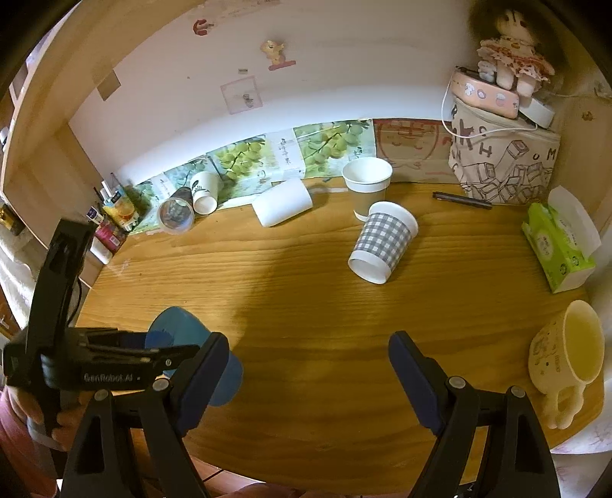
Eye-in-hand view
[request] If a divider is placed between the grey checked paper cup seen at (x=384, y=243) and the plain white cup seen at (x=283, y=207), on which side of it in the image does the grey checked paper cup seen at (x=384, y=243) end up, right or left?
[reply] right
[request] Suppose the brown-sleeved paper cup seen at (x=365, y=184) were placed in the white printed cup seen at (x=205, y=192)'s spot. Would it appear larger in the camera image than it does now?
[reply] no
[request] Would moving the white printed cup seen at (x=205, y=192) rightward in the camera view bring it horizontally closer to the grey checked paper cup seen at (x=384, y=243)?
[reply] yes
[request] Which statement about distance from the camera is false: the white printed cup seen at (x=205, y=192) is nearer or the grey checked paper cup seen at (x=384, y=243) is nearer?
[reply] the white printed cup is nearer
[request] If the brown-sleeved paper cup seen at (x=365, y=184) is to end up where the white printed cup seen at (x=205, y=192) is now, must it go left or right in the camera view?
[reply] left
